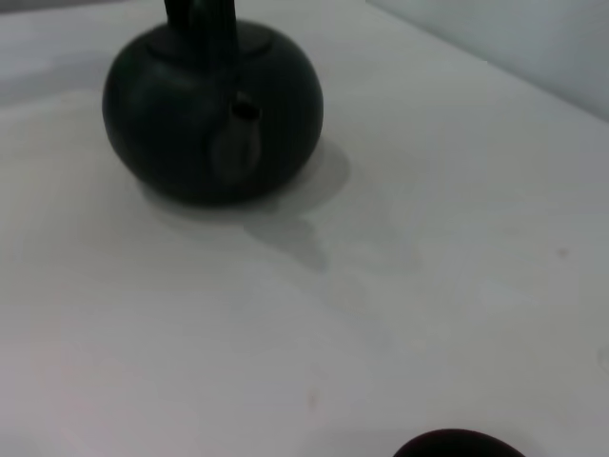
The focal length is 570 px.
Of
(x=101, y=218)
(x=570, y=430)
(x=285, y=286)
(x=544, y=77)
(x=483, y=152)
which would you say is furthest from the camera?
(x=544, y=77)

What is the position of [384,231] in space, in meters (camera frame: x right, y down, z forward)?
(0.042, 0.001, 0.329)

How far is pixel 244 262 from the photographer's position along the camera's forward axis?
12.11 inches

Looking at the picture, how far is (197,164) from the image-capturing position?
30.7 centimetres

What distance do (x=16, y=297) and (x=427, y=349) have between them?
0.655 feet

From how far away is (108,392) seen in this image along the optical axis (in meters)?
0.241

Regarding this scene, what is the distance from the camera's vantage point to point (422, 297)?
0.937 feet

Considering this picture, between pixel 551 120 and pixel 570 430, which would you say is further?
pixel 551 120

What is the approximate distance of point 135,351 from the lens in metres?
0.258

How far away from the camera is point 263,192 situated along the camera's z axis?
0.341 metres

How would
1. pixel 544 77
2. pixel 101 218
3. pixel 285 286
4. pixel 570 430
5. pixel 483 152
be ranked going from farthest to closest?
pixel 544 77, pixel 483 152, pixel 101 218, pixel 285 286, pixel 570 430

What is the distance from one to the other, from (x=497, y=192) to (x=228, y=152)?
17.5 centimetres

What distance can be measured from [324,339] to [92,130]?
0.863ft

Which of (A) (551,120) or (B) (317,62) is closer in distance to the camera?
(A) (551,120)

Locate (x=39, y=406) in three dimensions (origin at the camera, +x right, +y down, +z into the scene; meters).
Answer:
(-0.110, 0.072, 0.236)

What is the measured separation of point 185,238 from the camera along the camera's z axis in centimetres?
32.4

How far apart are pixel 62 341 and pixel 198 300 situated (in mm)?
63

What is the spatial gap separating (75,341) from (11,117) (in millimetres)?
256

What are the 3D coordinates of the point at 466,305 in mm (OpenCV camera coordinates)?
(76, 37, 281)

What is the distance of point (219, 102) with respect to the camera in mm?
296

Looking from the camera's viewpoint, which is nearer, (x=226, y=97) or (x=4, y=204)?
(x=226, y=97)

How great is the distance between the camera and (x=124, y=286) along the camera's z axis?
29.3 cm

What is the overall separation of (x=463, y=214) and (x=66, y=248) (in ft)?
0.741
